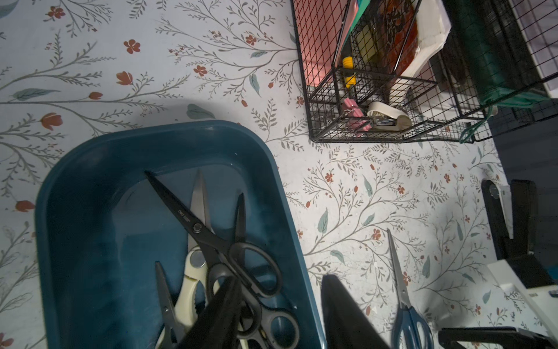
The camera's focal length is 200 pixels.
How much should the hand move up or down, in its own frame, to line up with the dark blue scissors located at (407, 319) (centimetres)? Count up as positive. -19
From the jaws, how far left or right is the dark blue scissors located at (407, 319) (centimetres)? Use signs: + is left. -17
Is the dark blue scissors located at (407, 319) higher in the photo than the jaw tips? no
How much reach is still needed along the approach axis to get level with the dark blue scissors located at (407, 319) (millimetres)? 89
